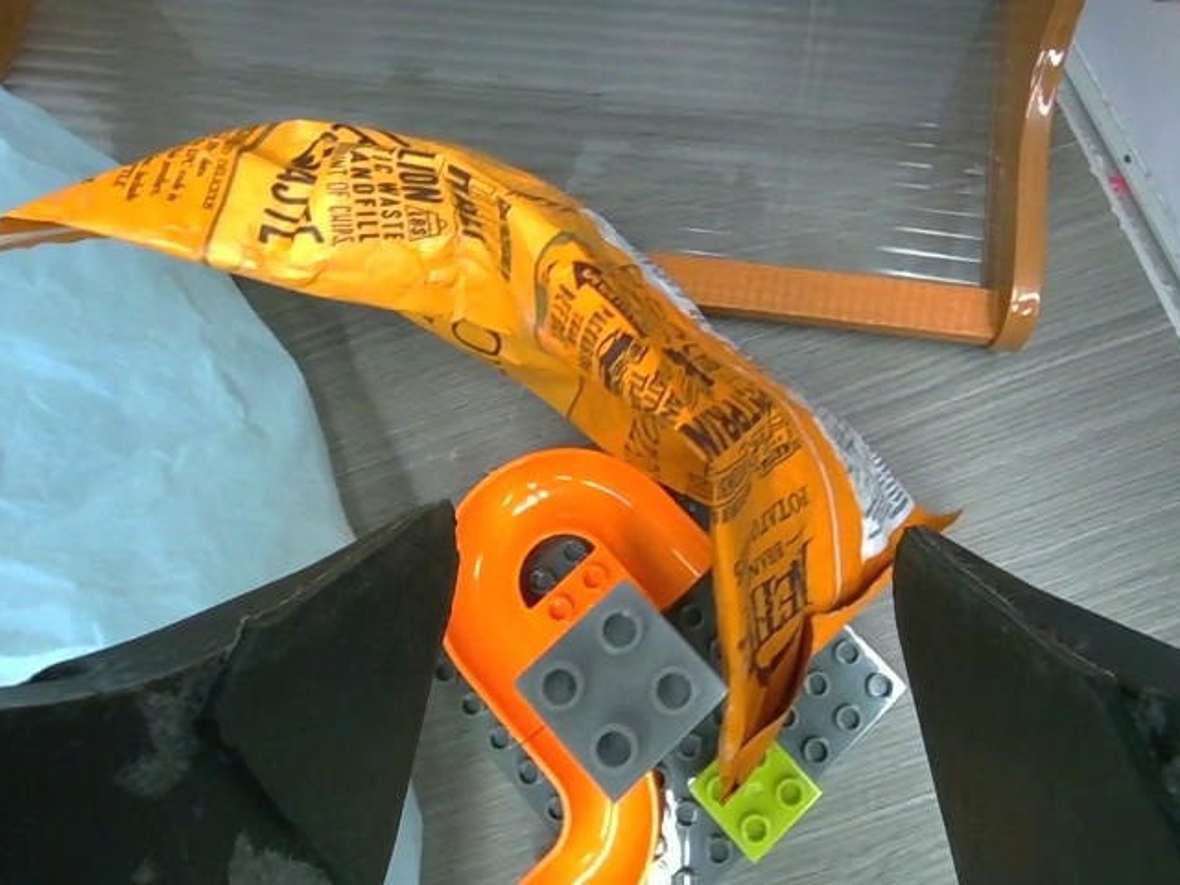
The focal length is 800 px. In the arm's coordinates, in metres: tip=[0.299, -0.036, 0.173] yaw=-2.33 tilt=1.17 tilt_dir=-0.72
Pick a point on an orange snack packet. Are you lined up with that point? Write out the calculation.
Orange snack packet: pixel (367, 216)
Where the gripper would land if it went straight down: (705, 603)
Error right in the picture ≈ -0.079 m
Error up in the picture ≈ 0.086 m
Picture right, in the arm's axes = (cos(yaw), sin(yaw)) = (cos(-2.33), sin(-2.33)) = (-0.688, -0.725)
Picture up, in the arm's axes = (-sin(yaw), cos(yaw)) = (0.725, -0.688)
Move = error right * picture right + error up * picture up = -0.079 * (-0.688, -0.725) + 0.086 * (0.725, -0.688) = (0.117, -0.002) m
New position = tip + move = (0.299, -0.036) + (0.117, -0.002) = (0.416, -0.038) m
Distance to move = sqrt(0.117^2 + (-0.002)^2) = 0.117 m
Lined up (within 0.02 m)? 0.117 >= 0.02, so no
